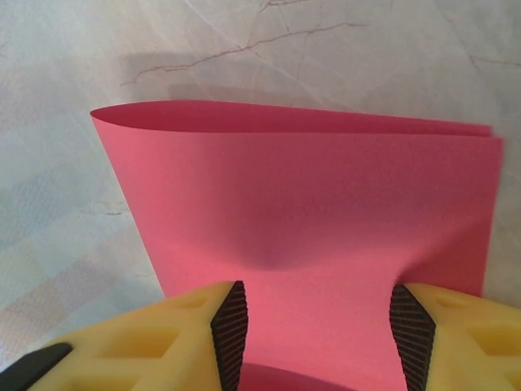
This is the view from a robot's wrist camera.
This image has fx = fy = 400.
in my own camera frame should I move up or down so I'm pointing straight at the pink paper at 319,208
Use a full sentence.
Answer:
For the fingers to point right at the pink paper at 319,208, the wrist-cam view says move up.
